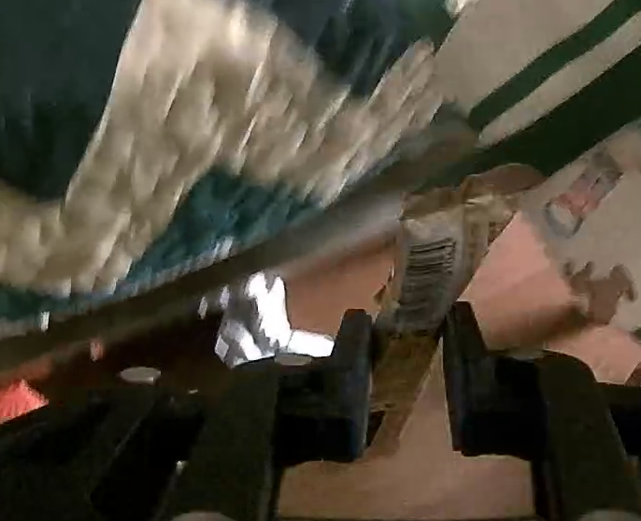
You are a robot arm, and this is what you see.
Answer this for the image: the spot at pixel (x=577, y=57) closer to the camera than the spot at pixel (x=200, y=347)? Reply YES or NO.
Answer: YES
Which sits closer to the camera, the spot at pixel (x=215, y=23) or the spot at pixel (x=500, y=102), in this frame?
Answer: the spot at pixel (x=500, y=102)
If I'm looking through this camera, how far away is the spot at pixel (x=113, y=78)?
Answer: 24.6 cm
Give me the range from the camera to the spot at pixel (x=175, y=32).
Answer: 25.2 cm
